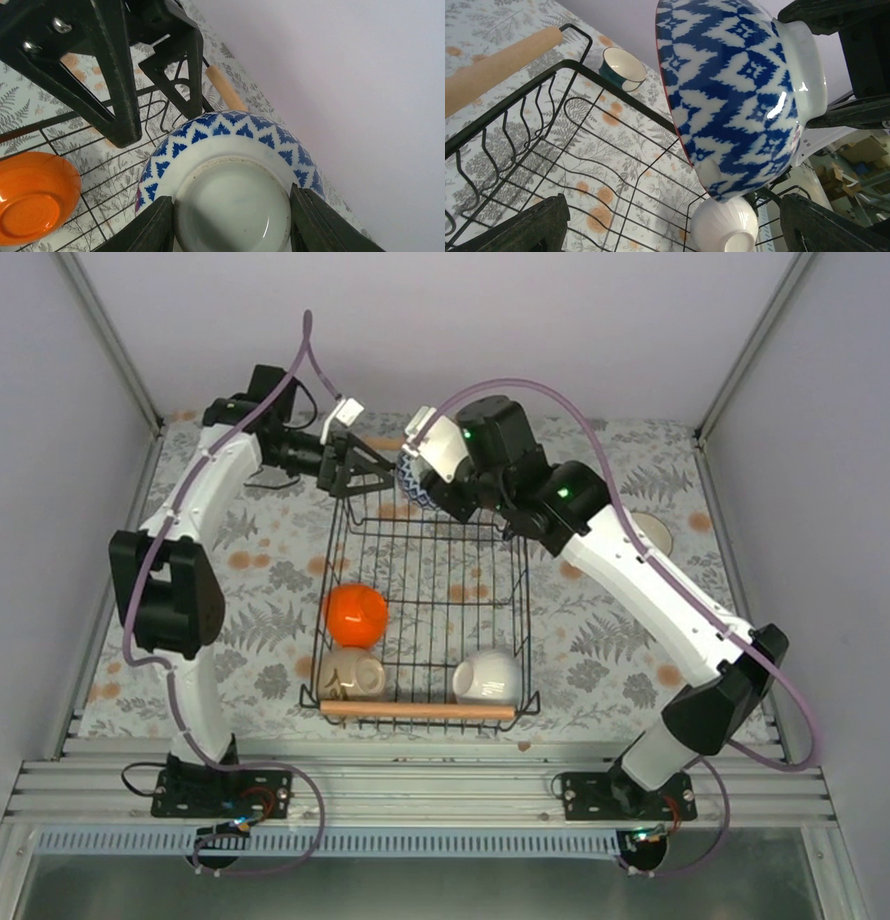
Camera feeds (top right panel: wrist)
- Fingertips to the bowl near column 739, row 88, what's the distance? Tell me briefly.
- About 5.5 centimetres straight-line.
